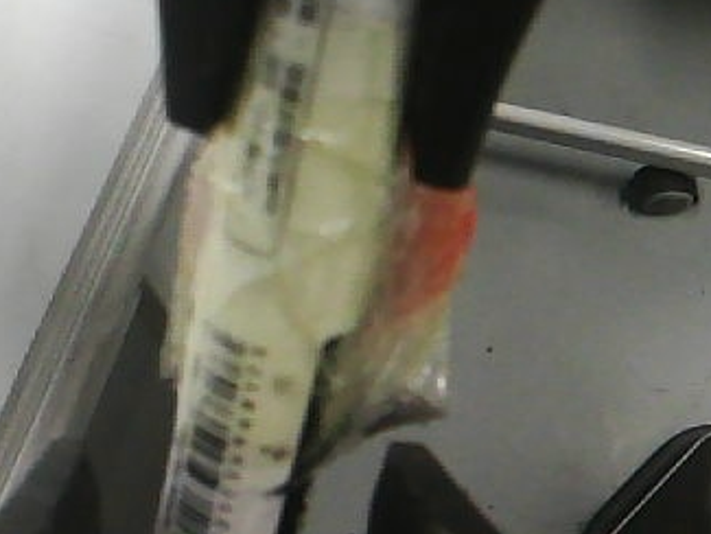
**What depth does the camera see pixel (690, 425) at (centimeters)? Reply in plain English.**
Looking through the camera, pixel (690, 425) is about 116.0 cm away.

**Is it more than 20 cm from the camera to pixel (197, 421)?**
no

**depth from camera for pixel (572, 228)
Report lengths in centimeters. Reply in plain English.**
Pixel (572, 228) appears at a camera distance of 125.3 cm.

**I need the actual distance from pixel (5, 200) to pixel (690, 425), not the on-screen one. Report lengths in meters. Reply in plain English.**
In the real scene, pixel (5, 200) and pixel (690, 425) are separated by 1.010 m, point to point.

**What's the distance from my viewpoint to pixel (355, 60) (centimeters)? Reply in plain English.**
Relative to the camera, pixel (355, 60) sits at a depth of 8.4 cm.

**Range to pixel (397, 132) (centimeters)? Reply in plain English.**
Looking through the camera, pixel (397, 132) is about 8.8 cm away.

